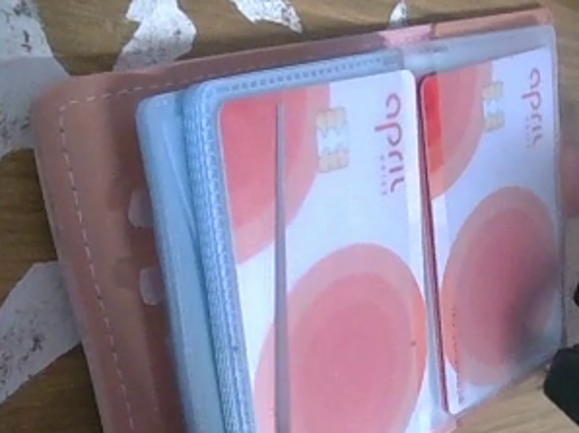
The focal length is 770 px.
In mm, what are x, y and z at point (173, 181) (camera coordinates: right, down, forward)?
(-18, -5, 121)

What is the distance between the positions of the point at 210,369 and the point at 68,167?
41 mm

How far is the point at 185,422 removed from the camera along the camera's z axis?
0.133 metres

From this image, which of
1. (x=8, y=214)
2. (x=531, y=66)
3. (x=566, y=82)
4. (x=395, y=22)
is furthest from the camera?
(x=566, y=82)

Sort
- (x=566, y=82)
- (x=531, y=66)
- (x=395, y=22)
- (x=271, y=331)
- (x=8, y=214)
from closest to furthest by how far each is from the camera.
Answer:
(x=8, y=214)
(x=271, y=331)
(x=395, y=22)
(x=531, y=66)
(x=566, y=82)

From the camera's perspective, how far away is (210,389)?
131 mm

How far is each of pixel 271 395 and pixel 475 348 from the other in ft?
0.271

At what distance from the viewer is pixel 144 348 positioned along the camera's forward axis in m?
0.127

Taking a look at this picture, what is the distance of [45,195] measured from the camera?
0.119m

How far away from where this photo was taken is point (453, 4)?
0.191m

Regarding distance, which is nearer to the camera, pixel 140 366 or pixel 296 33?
pixel 140 366

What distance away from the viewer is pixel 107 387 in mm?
123

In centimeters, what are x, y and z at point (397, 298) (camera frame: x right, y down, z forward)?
(2.3, 1.8, 16.5)

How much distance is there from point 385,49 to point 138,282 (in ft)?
0.238

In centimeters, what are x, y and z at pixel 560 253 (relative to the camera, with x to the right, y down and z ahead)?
(8.1, 1.1, 22.9)

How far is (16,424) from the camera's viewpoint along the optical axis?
117 millimetres

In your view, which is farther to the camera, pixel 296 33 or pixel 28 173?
pixel 296 33

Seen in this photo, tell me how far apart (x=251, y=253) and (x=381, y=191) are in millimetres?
39

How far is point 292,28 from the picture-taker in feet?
0.504

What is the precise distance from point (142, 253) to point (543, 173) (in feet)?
0.424

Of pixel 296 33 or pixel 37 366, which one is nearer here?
pixel 37 366

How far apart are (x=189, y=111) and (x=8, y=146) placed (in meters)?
0.028

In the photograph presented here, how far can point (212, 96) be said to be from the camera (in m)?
0.123
